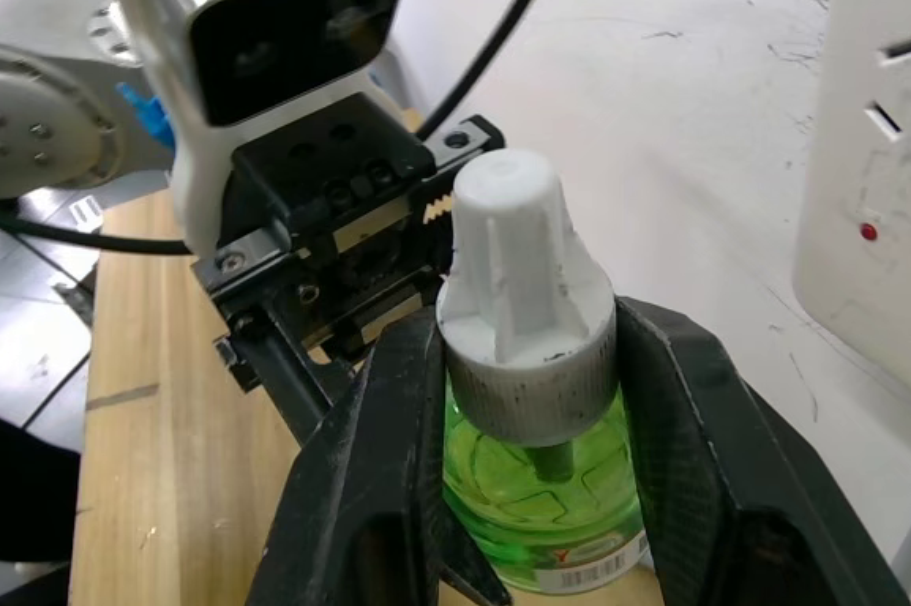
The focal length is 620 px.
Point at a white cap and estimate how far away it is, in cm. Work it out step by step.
Location: (528, 314)
Opposite edges: (523, 150), (529, 445)
Size in pixels = sqrt((529 - 523)^2 + (445 - 150)^2) = 295 px
Physical size: about 4.3 cm
Depth = focal length * physical size / size in pixels = 620 * 4.3 / 295 = 9.0 cm
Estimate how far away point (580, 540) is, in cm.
10.0
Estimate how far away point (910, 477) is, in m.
0.189
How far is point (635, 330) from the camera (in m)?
0.086
